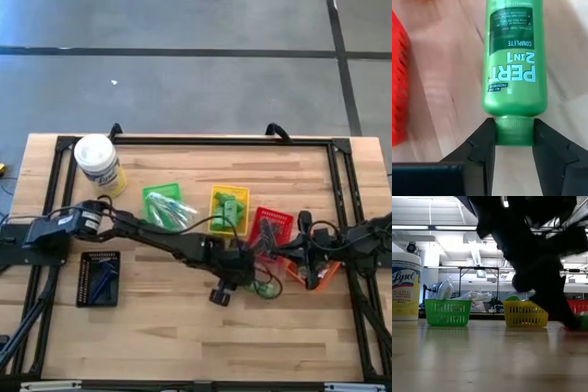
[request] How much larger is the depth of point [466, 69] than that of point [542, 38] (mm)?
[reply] approx. 22 millimetres
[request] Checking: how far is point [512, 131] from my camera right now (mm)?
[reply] approx. 88 millimetres
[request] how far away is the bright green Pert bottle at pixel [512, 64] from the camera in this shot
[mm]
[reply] approx. 91 millimetres
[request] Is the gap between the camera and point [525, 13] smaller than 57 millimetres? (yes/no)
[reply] no
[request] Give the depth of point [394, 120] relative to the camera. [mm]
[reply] approx. 108 millimetres
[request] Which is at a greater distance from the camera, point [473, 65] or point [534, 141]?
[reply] point [473, 65]
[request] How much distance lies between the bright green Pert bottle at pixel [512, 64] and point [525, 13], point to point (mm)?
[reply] approx. 32 millimetres
